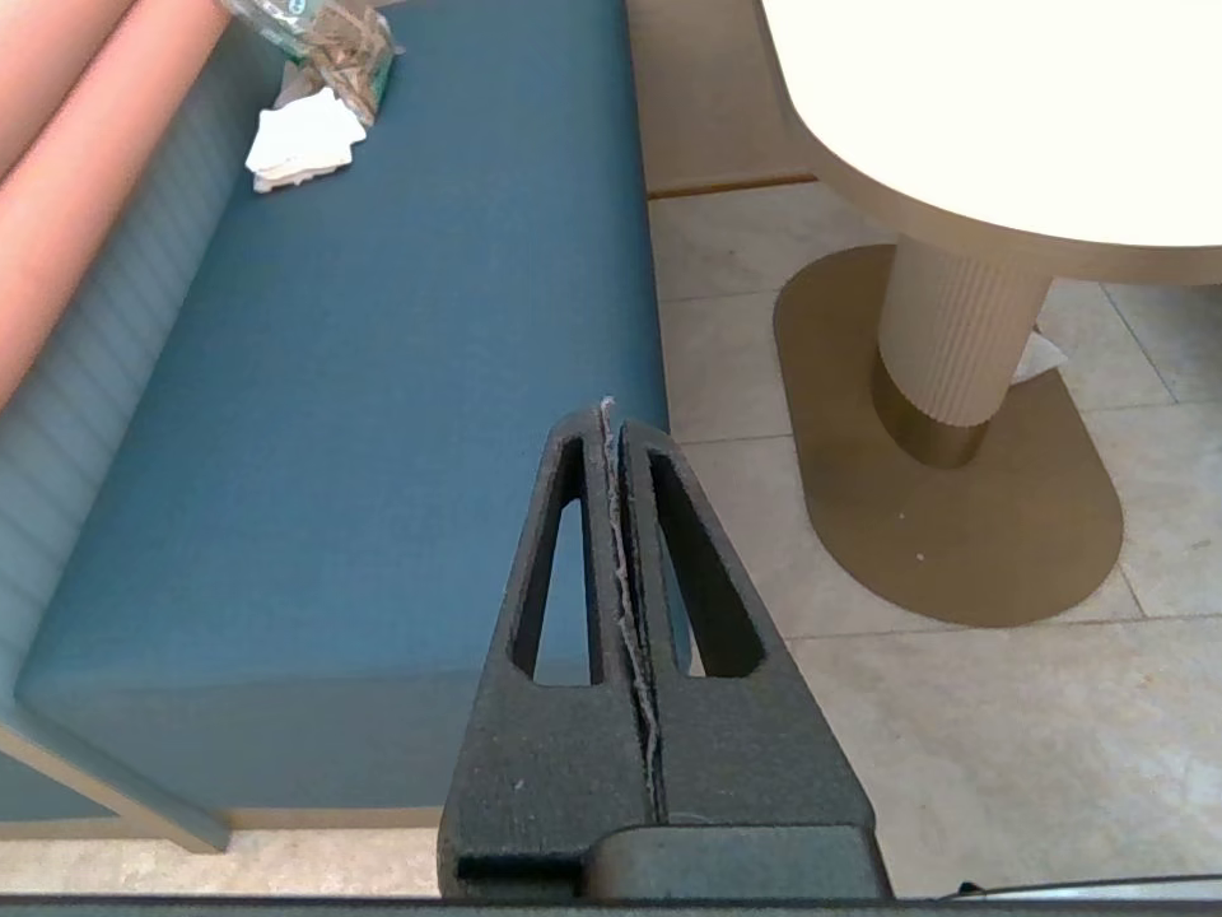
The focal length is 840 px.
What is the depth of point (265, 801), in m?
0.870
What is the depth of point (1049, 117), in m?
0.396
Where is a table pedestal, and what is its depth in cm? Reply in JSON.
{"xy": [961, 494], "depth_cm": 124.7}
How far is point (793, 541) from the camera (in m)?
1.248
